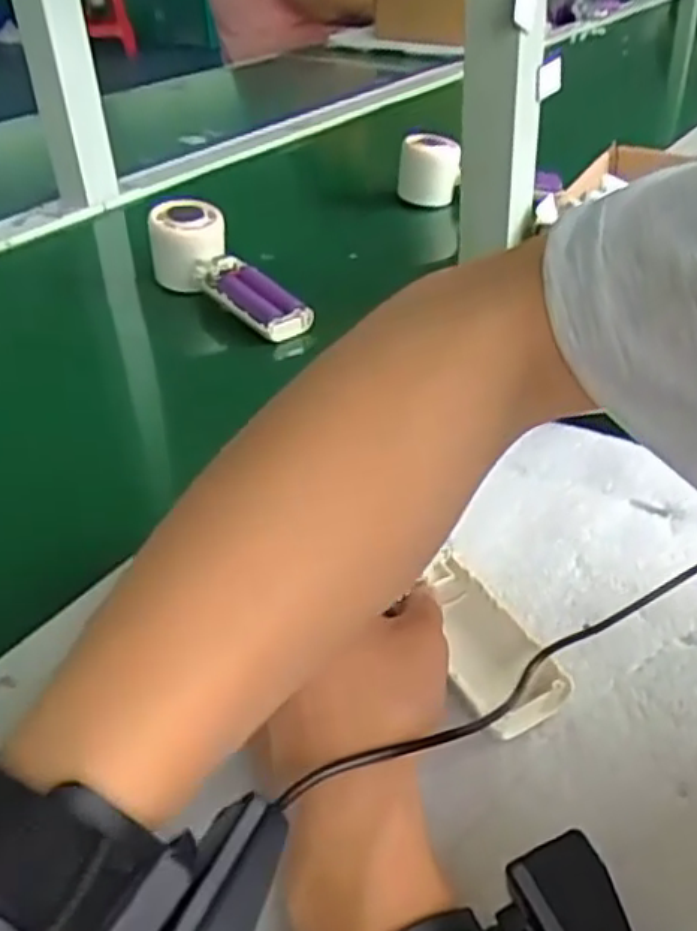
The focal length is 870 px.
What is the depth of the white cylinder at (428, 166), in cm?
85.8
